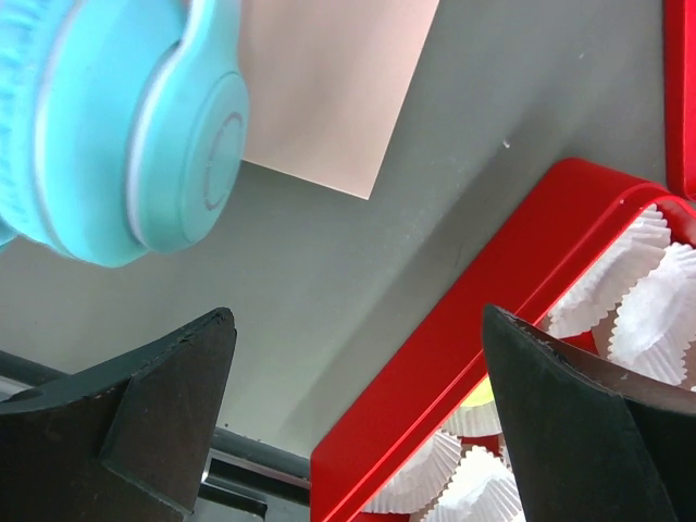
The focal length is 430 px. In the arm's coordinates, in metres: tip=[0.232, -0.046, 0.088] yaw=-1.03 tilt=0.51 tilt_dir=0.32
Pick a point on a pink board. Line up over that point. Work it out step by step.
Pink board: at (325, 98)
Spot straight below the gripper: (339, 244)
Gap right in the image ≈ -0.005 m
Gap up in the image ≈ 0.071 m
Image right, in the arm's axes = (cos(yaw), sin(yaw)) = (cos(-1.03), sin(-1.03)) = (0.515, -0.857)
Image up, in the arm's axes = (-sin(yaw), cos(yaw)) = (0.857, 0.515)
Move = gap right × image right + gap up × image up = -0.005 × (0.515, -0.857) + 0.071 × (0.857, 0.515) = (0.058, 0.041) m
Goal = tip + move = (0.232, -0.046) + (0.058, 0.041) = (0.290, -0.005) m
Distance to move = √(0.058² + 0.041²) = 0.071 m
Lined up before the move (within 0.02 m)? 0.071 ≥ 0.02, so no
